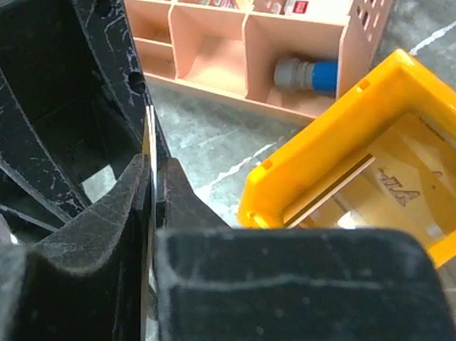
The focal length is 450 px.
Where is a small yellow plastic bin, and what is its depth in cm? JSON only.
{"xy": [400, 156], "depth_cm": 34.3}
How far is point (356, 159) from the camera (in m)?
0.362
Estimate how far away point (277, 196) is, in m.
0.362
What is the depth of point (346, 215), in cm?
35.1
